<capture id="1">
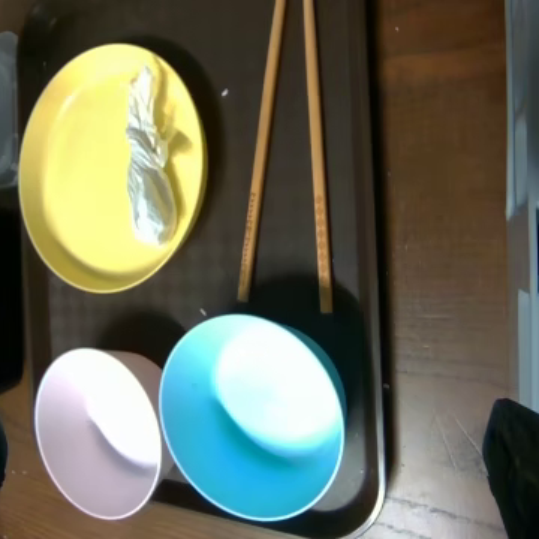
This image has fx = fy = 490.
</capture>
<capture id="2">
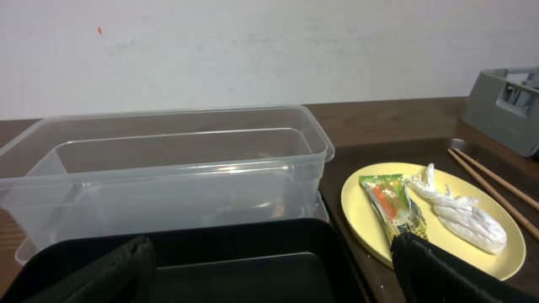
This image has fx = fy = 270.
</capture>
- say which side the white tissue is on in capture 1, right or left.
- Left
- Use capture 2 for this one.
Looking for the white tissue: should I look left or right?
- Right
